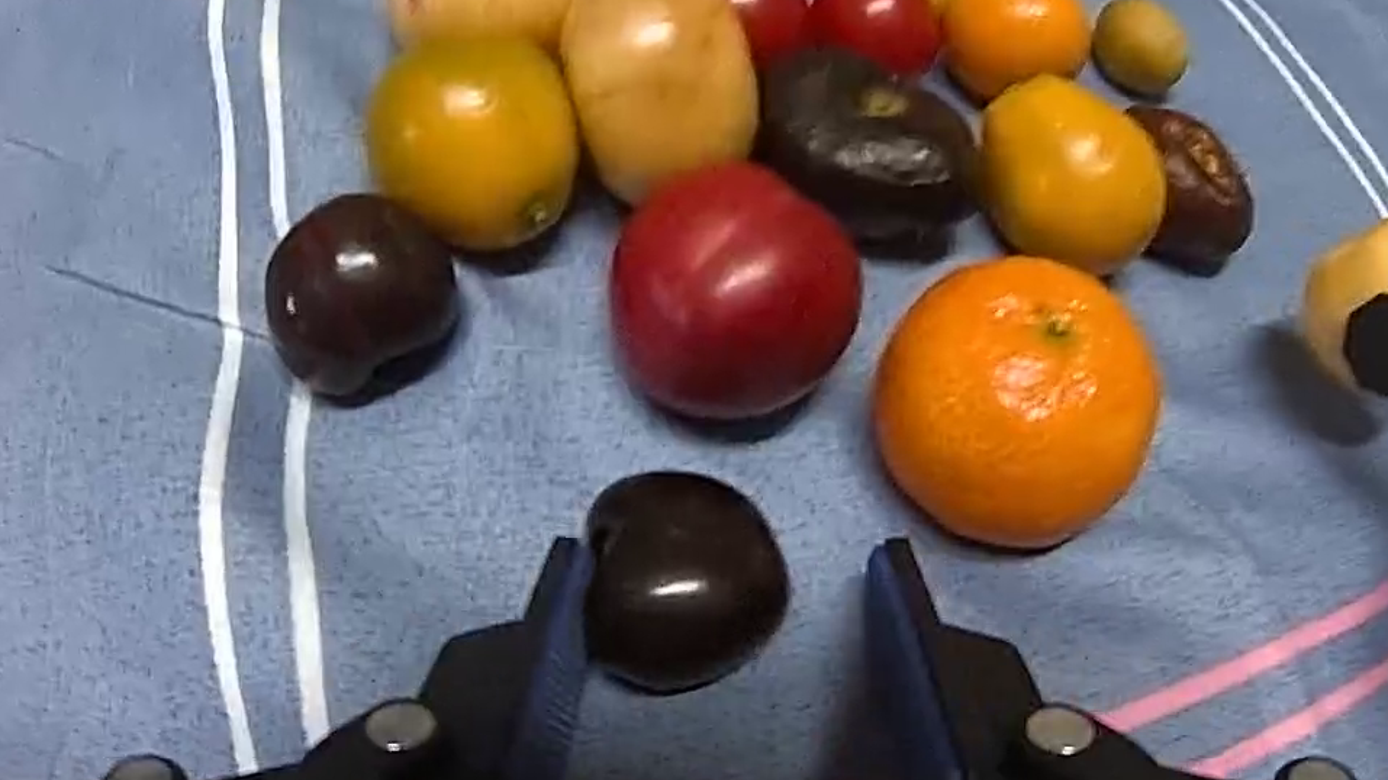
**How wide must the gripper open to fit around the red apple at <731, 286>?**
Maybe 1.4 in.

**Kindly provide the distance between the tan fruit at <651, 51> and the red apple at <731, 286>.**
Approximately 1.7 in.

